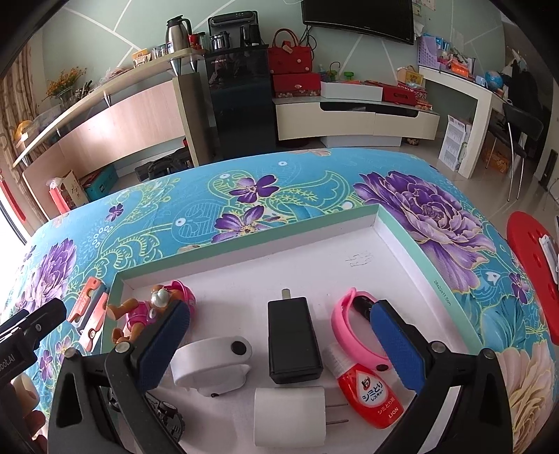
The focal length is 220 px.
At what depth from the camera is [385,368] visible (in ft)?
0.354

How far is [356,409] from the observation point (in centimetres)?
9.8

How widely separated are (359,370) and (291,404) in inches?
1.92

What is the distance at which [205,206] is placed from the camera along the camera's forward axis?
0.272 meters

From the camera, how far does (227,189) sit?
29.1 cm

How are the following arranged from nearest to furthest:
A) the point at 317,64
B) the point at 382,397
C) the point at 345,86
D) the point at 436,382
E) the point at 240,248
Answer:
the point at 436,382, the point at 382,397, the point at 240,248, the point at 345,86, the point at 317,64

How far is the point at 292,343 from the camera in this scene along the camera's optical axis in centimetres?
11.5

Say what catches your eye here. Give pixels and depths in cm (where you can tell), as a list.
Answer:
- white plug (292, 416): 9.3 cm
- red bottle (370, 391): 10.1 cm
- black charger (293, 341): 11.6 cm
- pink band (345, 324)
- shallow white box (381, 218): 21.0 cm

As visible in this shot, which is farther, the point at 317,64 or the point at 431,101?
the point at 431,101

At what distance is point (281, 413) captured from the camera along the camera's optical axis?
0.310 ft

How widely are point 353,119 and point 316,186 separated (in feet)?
3.807

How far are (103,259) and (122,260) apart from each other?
4.4 cm

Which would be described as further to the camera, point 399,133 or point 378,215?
point 399,133

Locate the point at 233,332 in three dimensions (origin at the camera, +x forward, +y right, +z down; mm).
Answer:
(160, -36, 75)

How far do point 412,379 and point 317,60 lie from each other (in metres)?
1.656

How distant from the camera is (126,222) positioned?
26.7cm

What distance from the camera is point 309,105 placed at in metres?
1.035

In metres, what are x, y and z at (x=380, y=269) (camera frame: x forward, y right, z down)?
(0.188, 0.098, 0.028)
